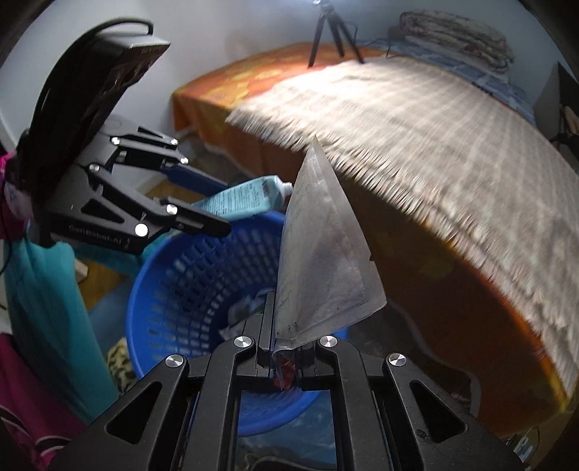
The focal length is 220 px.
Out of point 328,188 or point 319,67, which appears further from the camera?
point 319,67

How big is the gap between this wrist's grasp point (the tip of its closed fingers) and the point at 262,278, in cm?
27.3

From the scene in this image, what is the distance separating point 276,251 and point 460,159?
0.266 meters

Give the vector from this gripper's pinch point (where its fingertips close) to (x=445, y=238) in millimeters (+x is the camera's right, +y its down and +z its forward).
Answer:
(130, -38, 19)

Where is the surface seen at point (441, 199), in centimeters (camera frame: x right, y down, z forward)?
(14.3, -3.7, 16.4)

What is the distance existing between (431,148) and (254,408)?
1.203 feet

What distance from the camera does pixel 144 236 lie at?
101 millimetres

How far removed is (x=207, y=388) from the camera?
52 millimetres

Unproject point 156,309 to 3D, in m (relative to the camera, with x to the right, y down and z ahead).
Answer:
(-0.174, 0.093, 0.256)

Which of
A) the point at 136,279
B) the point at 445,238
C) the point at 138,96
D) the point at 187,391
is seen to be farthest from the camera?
the point at 138,96

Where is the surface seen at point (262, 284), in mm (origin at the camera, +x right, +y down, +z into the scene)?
(-43, 83, 414)

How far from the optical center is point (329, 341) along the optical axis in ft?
0.260

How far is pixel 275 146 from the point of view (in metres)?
0.260

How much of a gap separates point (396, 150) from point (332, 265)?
20.2cm

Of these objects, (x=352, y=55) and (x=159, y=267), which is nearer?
(x=159, y=267)

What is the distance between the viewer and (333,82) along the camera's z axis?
317 millimetres

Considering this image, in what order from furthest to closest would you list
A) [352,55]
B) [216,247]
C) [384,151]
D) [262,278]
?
[352,55] > [262,278] > [216,247] > [384,151]

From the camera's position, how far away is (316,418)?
31.3 centimetres

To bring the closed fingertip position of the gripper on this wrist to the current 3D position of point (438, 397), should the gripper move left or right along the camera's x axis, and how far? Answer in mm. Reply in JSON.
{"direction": "right", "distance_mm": 46}

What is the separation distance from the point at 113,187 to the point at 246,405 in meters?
0.274

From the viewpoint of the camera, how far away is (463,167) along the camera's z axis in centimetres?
17.7

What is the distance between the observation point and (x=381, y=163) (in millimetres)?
196

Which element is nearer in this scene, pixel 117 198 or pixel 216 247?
pixel 117 198

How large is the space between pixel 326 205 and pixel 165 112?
0.850 meters

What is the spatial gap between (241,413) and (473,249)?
28.0 cm

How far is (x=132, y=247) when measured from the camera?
0.327ft

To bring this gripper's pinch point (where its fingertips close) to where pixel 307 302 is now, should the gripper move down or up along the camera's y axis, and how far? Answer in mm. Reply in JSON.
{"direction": "up", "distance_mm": 17}
